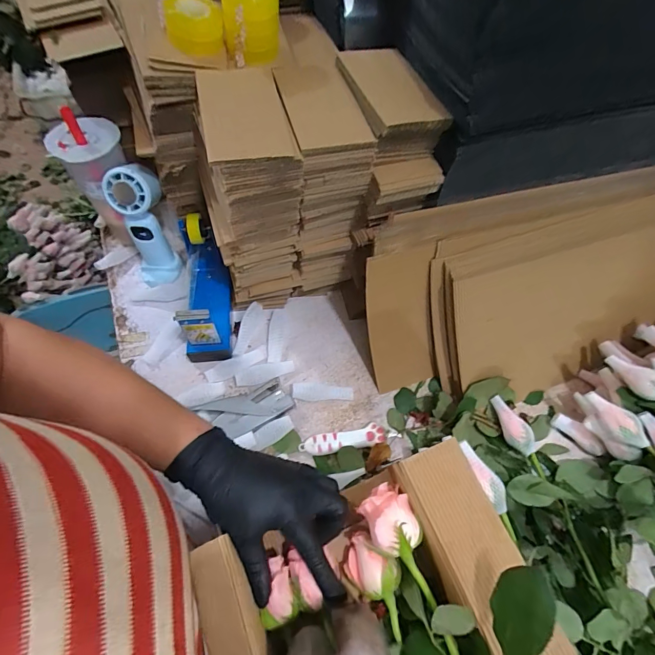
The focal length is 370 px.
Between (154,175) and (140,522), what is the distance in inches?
19.15

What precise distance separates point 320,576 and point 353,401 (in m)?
0.275

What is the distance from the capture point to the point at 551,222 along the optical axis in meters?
0.507

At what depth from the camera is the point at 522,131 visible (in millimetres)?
409

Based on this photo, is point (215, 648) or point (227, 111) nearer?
point (215, 648)

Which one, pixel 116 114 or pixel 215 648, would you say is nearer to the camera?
pixel 215 648

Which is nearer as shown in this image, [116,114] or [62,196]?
[116,114]

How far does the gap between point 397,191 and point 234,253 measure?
0.703 feet

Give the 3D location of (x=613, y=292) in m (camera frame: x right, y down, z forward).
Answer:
(0.431, -0.052, 0.559)

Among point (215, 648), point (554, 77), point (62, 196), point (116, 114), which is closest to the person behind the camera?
point (215, 648)

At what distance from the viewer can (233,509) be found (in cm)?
29.2

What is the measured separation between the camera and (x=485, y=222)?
0.484 m

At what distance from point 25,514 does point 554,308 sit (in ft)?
1.976

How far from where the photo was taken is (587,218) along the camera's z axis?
0.519m

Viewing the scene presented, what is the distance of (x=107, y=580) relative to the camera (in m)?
0.158

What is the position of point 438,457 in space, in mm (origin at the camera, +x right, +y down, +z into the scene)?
(93, 109, 312)

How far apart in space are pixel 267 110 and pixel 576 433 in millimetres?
651

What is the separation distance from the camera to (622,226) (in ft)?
1.701

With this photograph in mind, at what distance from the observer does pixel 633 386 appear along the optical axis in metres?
0.473

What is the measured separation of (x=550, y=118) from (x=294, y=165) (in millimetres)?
288

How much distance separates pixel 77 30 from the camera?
1.417 feet

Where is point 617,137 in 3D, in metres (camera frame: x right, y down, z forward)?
(0.379, -0.248, 0.485)

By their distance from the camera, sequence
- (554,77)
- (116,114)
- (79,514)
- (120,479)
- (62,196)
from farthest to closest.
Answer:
1. (62,196)
2. (116,114)
3. (554,77)
4. (120,479)
5. (79,514)
